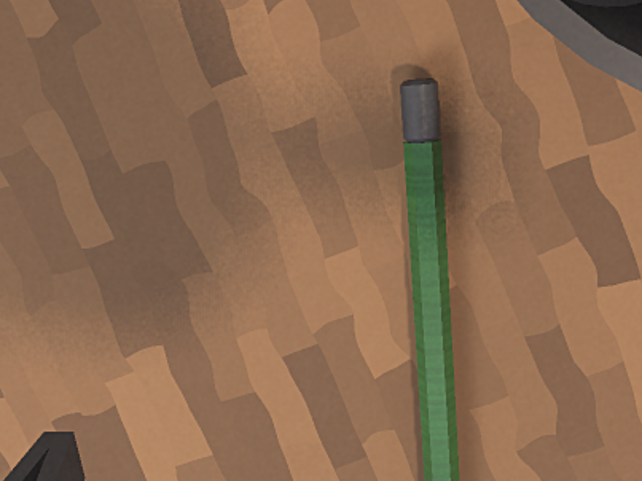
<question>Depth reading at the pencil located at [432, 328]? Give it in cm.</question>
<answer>roughly 20.1 centimeters</answer>
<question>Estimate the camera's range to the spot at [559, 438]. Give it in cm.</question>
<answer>roughly 21.2 centimeters</answer>
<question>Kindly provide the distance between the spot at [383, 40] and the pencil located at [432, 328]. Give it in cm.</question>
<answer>roughly 7.0 centimeters</answer>
